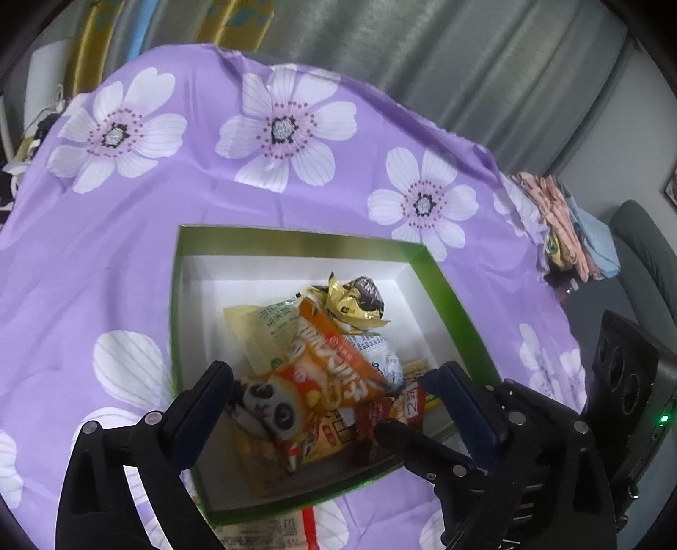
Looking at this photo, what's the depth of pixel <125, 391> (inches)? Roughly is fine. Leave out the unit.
5

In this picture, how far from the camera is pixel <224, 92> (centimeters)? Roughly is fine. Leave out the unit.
28

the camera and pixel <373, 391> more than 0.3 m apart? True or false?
False

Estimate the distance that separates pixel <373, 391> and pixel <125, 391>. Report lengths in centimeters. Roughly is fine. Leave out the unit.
18

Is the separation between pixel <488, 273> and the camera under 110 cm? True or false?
True

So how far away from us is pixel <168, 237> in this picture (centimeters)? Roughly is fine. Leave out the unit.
23

